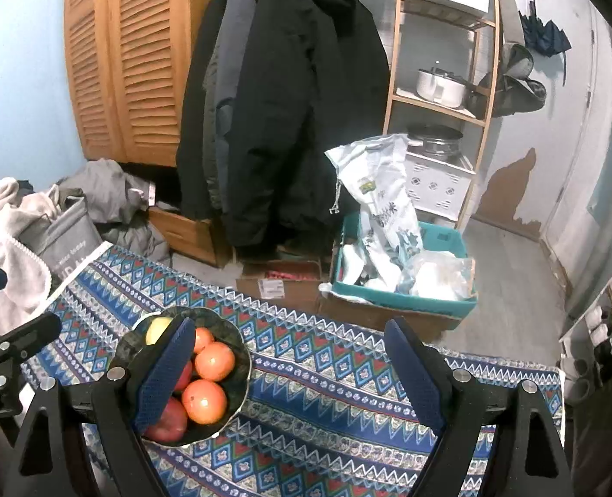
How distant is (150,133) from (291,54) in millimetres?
551

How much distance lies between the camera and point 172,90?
0.595m

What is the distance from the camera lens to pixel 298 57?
18.11 inches

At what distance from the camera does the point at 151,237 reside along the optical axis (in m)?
0.949

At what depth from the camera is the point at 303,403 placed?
341 mm

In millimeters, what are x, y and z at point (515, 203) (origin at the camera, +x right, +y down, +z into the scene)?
(1340, -281, 1305)

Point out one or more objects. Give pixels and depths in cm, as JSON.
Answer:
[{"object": "fruit bowl", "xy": [242, 358], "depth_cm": 36.1}]

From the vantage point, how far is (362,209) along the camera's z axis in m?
0.568

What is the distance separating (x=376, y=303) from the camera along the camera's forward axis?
565 millimetres

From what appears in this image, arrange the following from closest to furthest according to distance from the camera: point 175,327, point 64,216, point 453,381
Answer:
point 453,381, point 175,327, point 64,216

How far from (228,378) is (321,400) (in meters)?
0.140

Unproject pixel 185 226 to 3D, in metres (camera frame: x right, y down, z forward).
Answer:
(-0.448, -0.083, 0.924)

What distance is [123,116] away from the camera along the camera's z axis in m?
0.690

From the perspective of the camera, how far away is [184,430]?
0.869 ft

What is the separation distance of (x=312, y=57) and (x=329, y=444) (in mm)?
714

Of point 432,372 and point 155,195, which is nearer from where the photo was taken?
point 432,372

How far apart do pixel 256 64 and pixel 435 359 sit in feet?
1.897

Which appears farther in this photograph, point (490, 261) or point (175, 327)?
point (490, 261)
